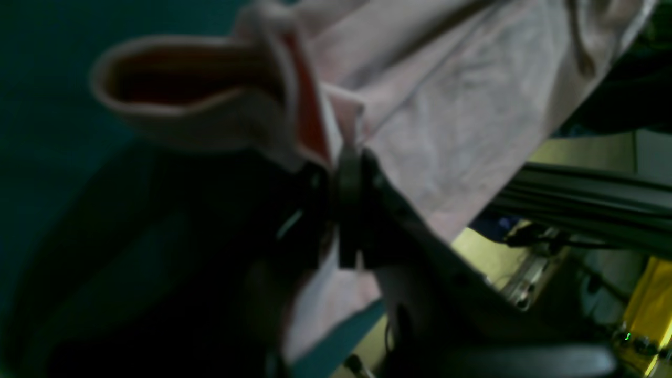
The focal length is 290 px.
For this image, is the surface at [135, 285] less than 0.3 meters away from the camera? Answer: yes
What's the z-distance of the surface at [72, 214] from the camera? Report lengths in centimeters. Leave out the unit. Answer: 13.2
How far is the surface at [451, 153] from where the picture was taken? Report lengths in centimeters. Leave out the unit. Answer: 23.5
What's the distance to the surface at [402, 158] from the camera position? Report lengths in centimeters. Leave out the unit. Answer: 21.3
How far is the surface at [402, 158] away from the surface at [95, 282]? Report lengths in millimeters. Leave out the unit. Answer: 197
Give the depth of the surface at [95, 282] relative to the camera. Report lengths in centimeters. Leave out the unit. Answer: 14.2
